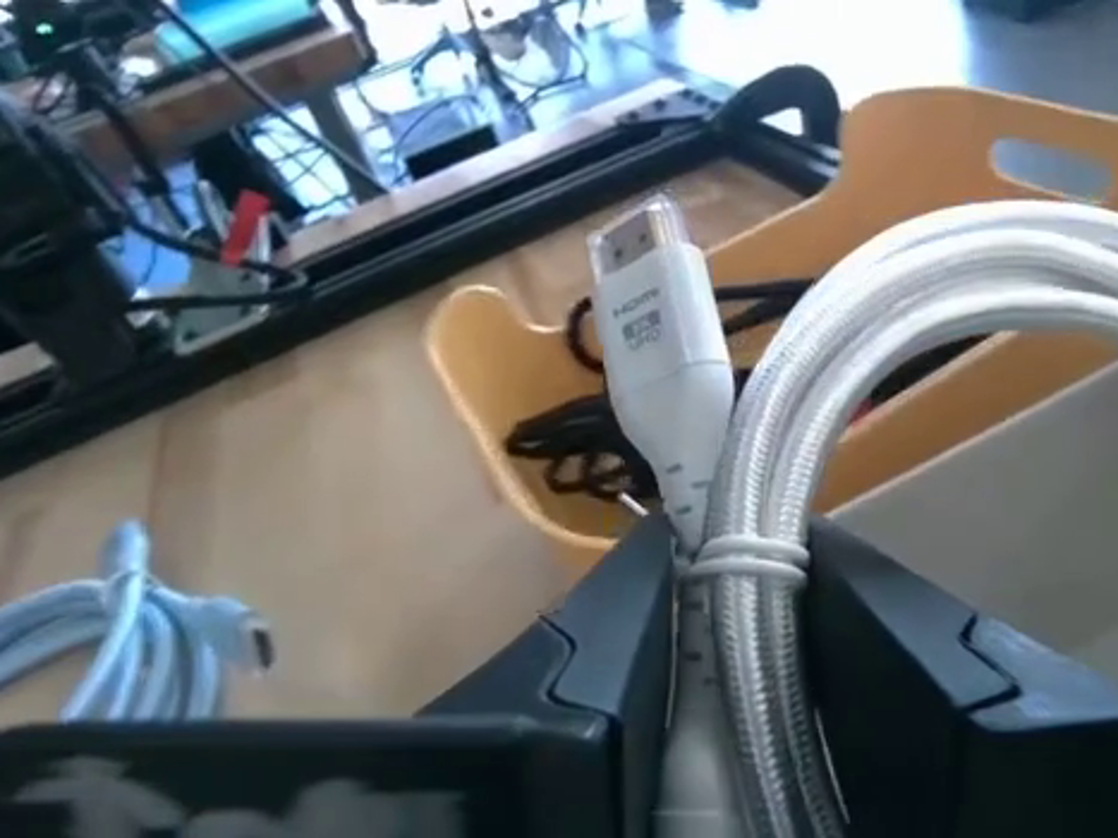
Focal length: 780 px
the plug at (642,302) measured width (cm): 1.9
